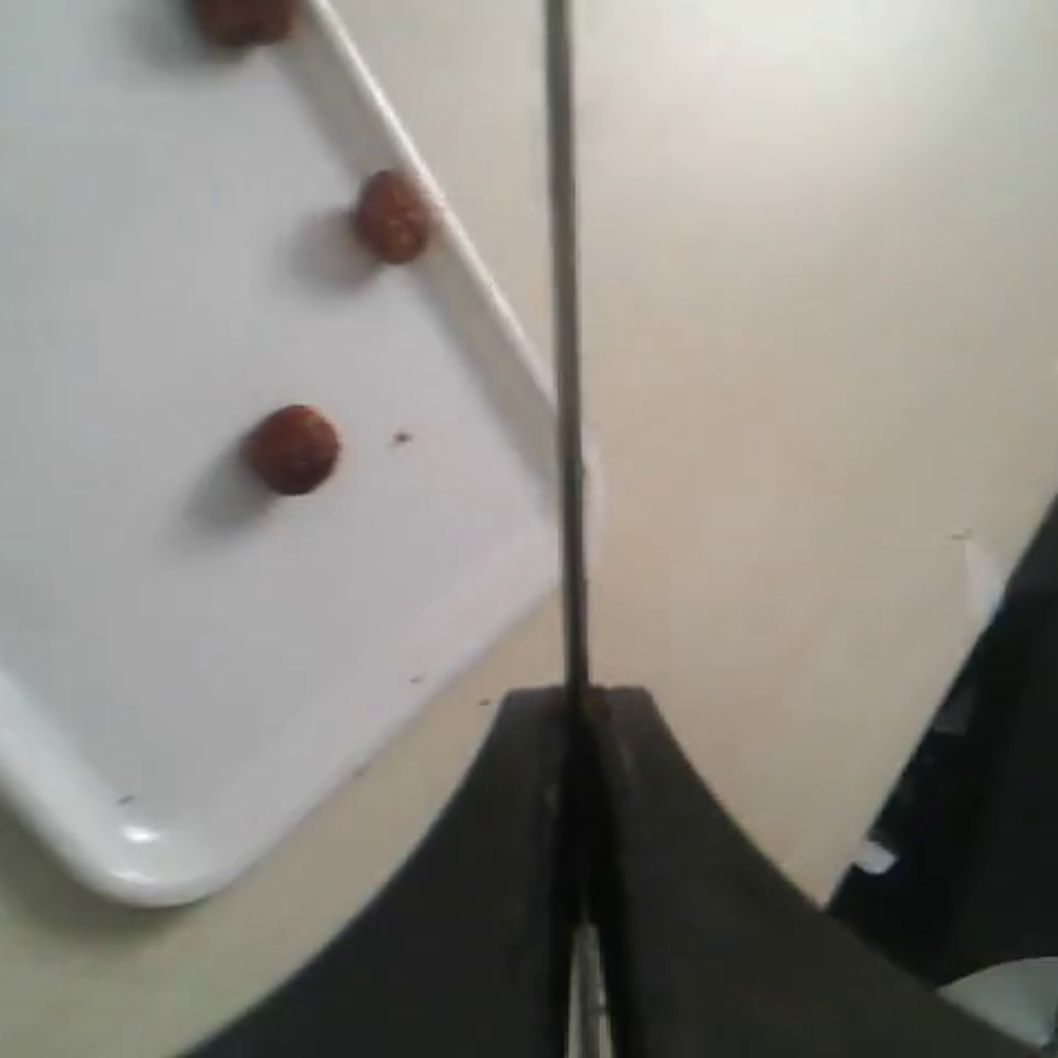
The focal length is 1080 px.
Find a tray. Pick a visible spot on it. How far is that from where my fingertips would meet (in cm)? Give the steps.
Where the fingertips would meet: at (575, 768), depth ≈ 12.0 cm
Tray: at (58, 287), depth ≈ 27.3 cm
Ahead = object depth - fingertip depth = 27.3 - 12.0 = 15.3 cm
Right of the fingertips ≈ -12.7 cm
Down from the fingertips ≈ -8.0 cm
Distance = √(ahead² + right² + down²) = √(15.3² + (-12.7)² + (-8.0)²) = 21.4 cm
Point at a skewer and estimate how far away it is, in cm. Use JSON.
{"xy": [560, 333], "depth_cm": 35.8}
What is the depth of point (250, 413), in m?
0.300
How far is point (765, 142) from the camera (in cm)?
42.1
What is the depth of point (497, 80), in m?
0.352
